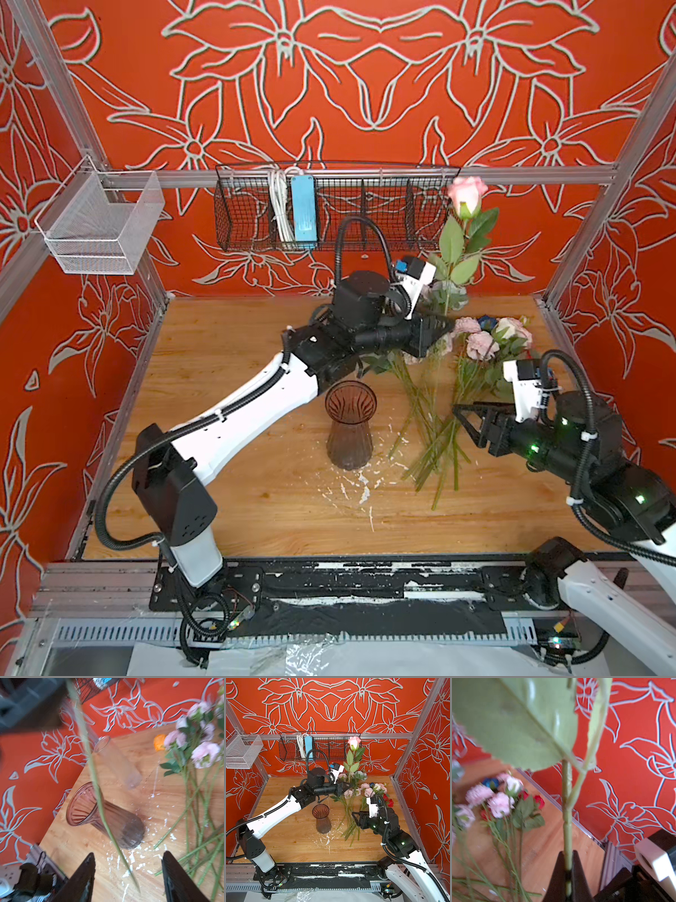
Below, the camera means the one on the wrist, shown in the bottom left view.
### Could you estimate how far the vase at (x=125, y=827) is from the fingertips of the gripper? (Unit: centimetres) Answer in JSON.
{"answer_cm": 23.9}

